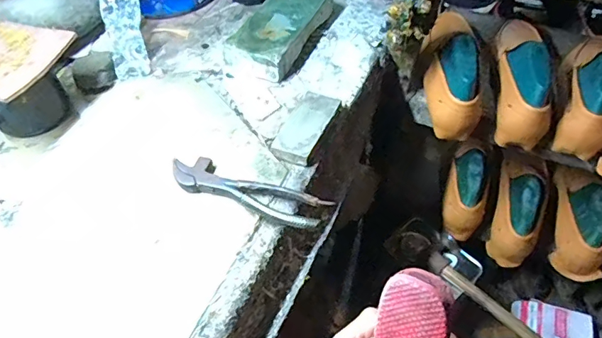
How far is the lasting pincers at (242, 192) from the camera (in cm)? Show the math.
Opposite edges: (173, 168), (320, 219)
Physical size across the line of sight ≈ 17.2 cm
Size in pixels = √((320 − 173)² + (219 − 168)²) = 156 px
Focal length ≈ 460 px
Distance from the camera = focal length × physical size / size in pixels = 460 × 17.2 / 156 = 50.7 cm
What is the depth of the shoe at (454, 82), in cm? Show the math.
Opposite edges: (448, 10), (455, 139)
Physical size across the line of sight ≈ 19.2 cm
Size in pixels = √((455 − 448)² + (139 − 10)²) = 129 px
Distance from the camera = focal length × physical size / size in pixels = 460 × 19.2 / 129 = 68.5 cm
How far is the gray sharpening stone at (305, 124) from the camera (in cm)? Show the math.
Opposite edges: (322, 94), (287, 162)
Physical size across the line of sight ≈ 9.4 cm
Size in pixels = √((322 − 287)² + (162 − 94)²) = 76 px
Distance from the camera = focal length × physical size / size in pixels = 460 × 9.4 / 76 = 56.9 cm
